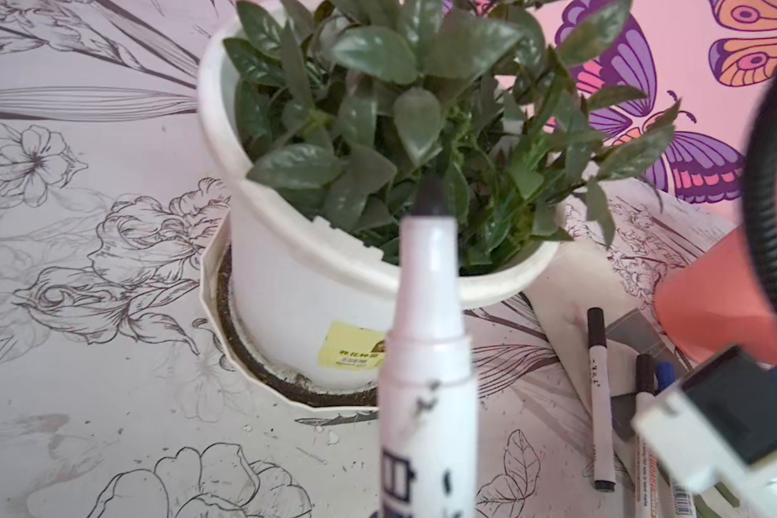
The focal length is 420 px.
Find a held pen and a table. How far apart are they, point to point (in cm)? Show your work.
Held pen: at (429, 379), depth ≈ 5.1 cm
Table: at (36, 386), depth ≈ 20.8 cm
Gap in the image plane ≈ 19.1 cm
Depth gap = 20.8 - 5.1 = 15.7 cm
Distance = √(gap in the image plane² + depth gap²) = √(19.1² + 15.7²) = 24.7 cm
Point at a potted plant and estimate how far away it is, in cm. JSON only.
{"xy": [297, 294], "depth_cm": 17.9}
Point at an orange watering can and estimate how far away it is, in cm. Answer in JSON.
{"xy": [741, 294], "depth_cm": 37.1}
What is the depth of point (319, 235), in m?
0.137
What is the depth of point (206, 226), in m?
0.287
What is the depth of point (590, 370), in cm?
34.3
